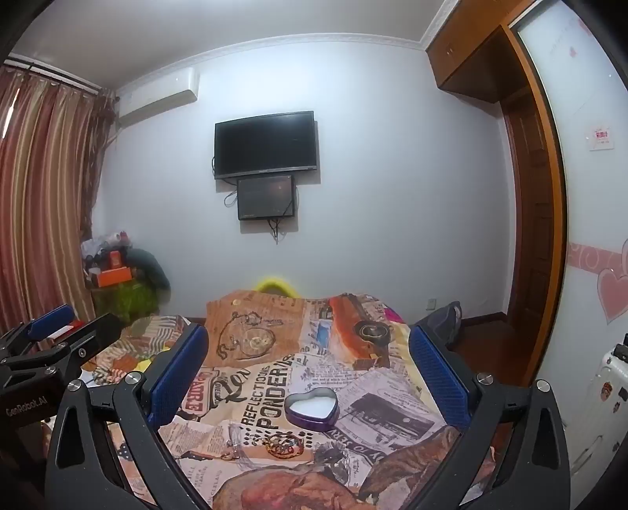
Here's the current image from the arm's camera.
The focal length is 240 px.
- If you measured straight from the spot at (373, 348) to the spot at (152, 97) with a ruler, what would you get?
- About 2.34 m.
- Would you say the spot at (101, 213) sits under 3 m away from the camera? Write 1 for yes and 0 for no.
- 1
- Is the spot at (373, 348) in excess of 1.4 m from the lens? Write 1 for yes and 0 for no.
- 0
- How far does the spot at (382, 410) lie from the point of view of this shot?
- Around 0.36 m.
